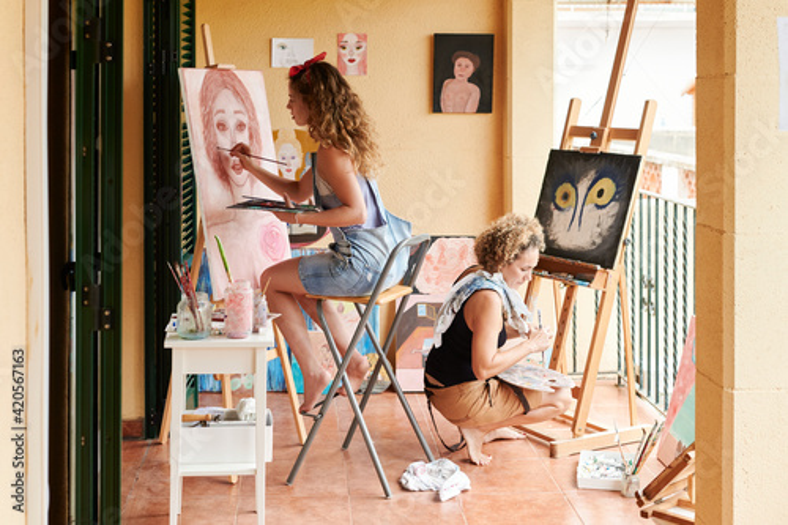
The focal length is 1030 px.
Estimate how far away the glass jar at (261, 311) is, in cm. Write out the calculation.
Edges: (259, 290), (257, 332)
True span across the line of sight ≈ 13.7 cm
Span in the image = √((259 − 257)² + (332 − 290)²) = 42 px
Depth = focal length × true span ÷ span in the image = 1030 × 13.7 ÷ 42 = 336.0 cm
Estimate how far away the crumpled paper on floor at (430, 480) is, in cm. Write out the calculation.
Edges: (406, 468), (470, 488)
True span across the line of sight ≈ 25.8 cm
Span in the image = √((470 − 406)² + (488 − 468)²) = 67 px
Depth = focal length × true span ÷ span in the image = 1030 × 25.8 ÷ 67 = 396.6 cm
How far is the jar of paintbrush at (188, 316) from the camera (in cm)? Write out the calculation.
Edges: (197, 292), (197, 339)
True span across the line of sight ≈ 14.4 cm
Span in the image = 339 − 292 = 47 px
Depth = focal length × true span ÷ span in the image = 1030 × 14.4 ÷ 47 = 315.6 cm
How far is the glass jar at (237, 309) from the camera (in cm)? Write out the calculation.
Edges: (238, 279), (238, 339)
True span across the line of sight ≈ 18.3 cm
Span in the image = 339 − 279 = 60 px
Depth = focal length × true span ÷ span in the image = 1030 × 18.3 ÷ 60 = 314.1 cm
